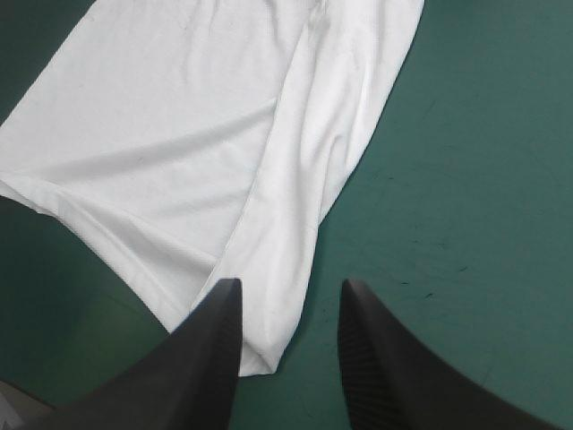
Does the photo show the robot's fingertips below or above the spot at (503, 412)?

above

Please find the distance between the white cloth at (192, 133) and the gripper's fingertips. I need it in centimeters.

approx. 33.6 cm

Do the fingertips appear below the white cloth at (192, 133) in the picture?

yes

